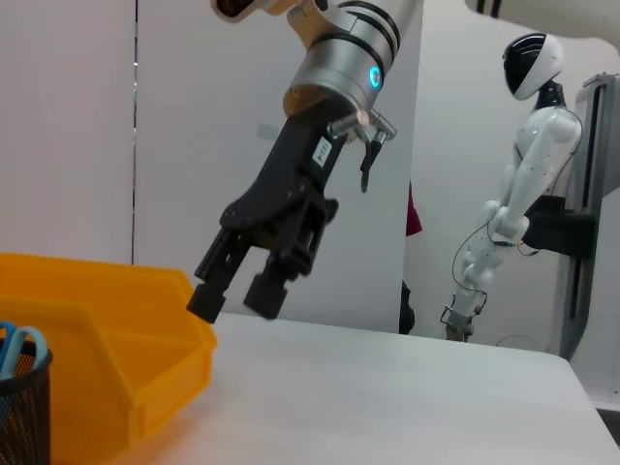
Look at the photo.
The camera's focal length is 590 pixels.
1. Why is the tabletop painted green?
It isn't green; it's white.
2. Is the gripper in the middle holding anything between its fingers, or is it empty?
It's empty.
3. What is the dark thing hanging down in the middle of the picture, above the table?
A robot gripper
4. Of point x=371, y=223 and point x=504, y=145, which sits deeper in the scene?
Point x=504, y=145
5. Is the pen holder @ x=25, y=407 in excess of 20 centimetres from the lens? (yes/no)
Yes
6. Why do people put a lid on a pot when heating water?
To trap heat so it boils faster
